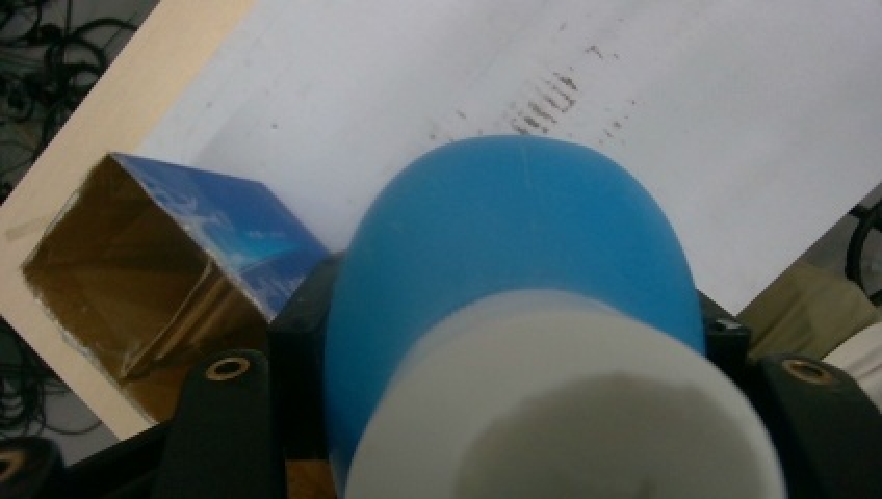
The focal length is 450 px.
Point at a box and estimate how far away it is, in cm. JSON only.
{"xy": [173, 258], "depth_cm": 39.7}
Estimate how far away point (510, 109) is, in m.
0.393
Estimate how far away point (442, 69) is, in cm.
39.8
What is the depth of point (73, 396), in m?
1.224
